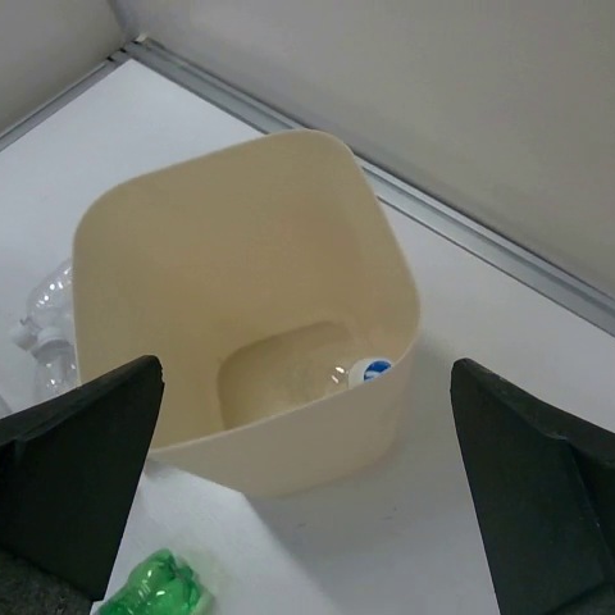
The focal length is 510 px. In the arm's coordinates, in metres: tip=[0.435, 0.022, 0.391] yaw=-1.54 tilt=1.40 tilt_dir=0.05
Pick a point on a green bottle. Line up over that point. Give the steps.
Green bottle: at (163, 586)
Where the gripper would land: (358, 522)
Error right in the picture: about -0.165 m
Error up in the picture: about -0.054 m
Picture right, in the arm's axes = (cos(yaw), sin(yaw)) = (cos(-1.54), sin(-1.54)) = (0.031, -1.000)
Picture up, in the arm's axes = (-sin(yaw), cos(yaw)) = (1.000, 0.031)
Move = error right * picture right + error up * picture up = -0.165 * (0.031, -1.000) + (-0.054) * (1.000, 0.031) = (-0.059, 0.163) m
Goal = tip + move = (0.435, 0.022) + (-0.059, 0.163) = (0.376, 0.185) m
Length of the move = sqrt((-0.059)^2 + 0.163^2) = 0.173 m
Lined up already (within 0.02 m)? 0.173 >= 0.02, so no
